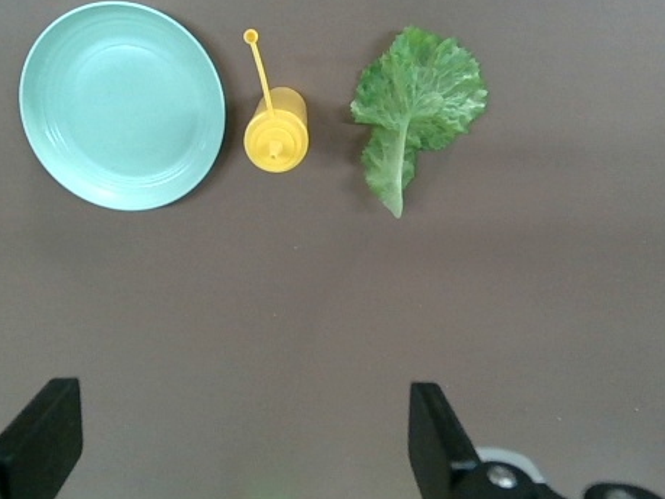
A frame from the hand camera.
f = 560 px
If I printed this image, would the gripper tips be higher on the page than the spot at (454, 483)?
yes
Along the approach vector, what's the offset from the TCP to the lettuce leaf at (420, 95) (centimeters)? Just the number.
37.2
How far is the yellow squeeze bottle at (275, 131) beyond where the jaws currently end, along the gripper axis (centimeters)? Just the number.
25.1
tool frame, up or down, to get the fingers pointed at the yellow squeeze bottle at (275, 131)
up
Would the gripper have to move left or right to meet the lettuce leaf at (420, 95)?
right
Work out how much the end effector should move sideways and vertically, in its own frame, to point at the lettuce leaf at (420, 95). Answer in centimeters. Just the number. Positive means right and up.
[13.9, 10.7]
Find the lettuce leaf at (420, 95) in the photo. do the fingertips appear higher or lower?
lower
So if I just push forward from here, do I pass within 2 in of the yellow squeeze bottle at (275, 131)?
no
